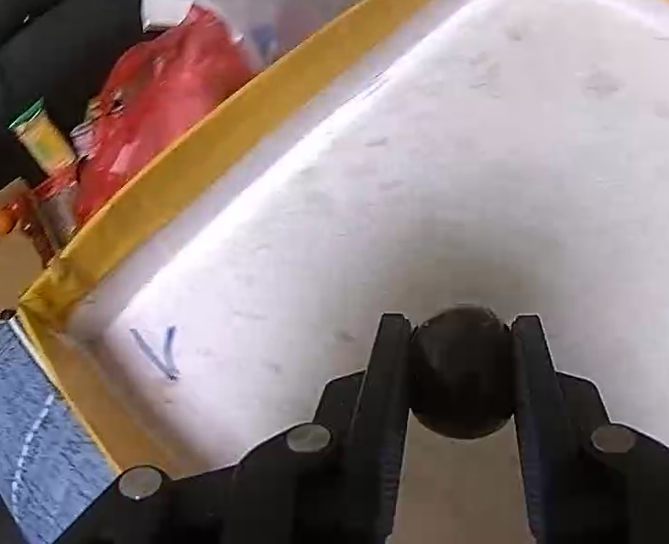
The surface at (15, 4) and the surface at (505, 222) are 27.4 in apart.
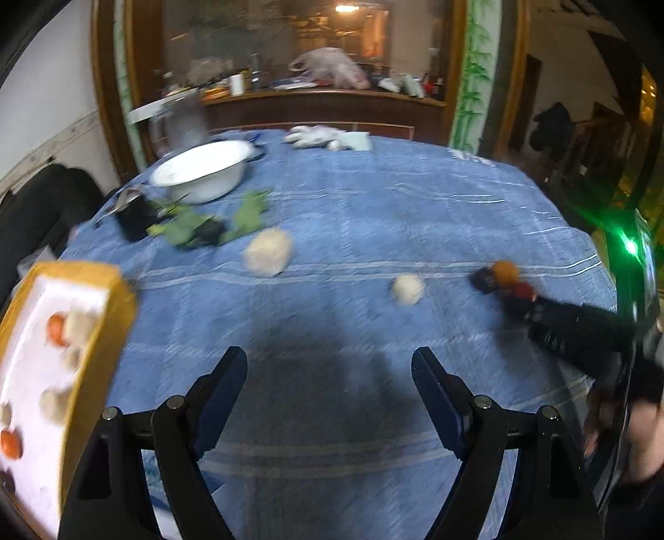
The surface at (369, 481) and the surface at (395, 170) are 14.6 in apart.
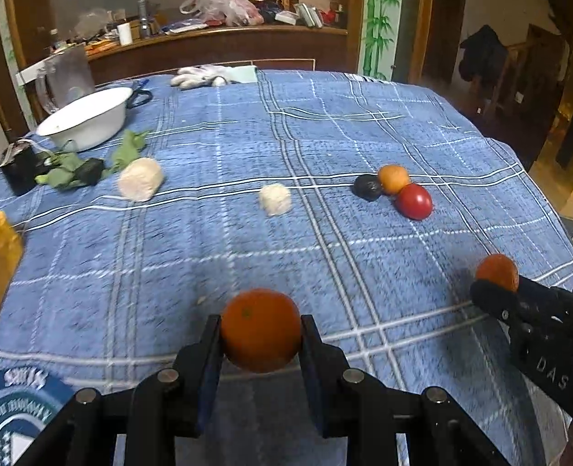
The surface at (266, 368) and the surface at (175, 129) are 11.9 in apart.
